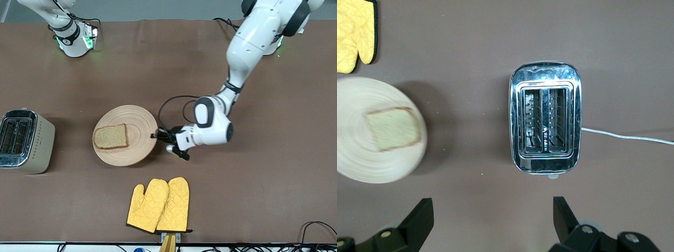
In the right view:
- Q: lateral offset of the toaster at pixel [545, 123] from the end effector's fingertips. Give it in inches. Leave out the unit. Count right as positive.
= +3.8
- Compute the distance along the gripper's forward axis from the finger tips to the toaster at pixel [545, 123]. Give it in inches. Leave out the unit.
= 11.1
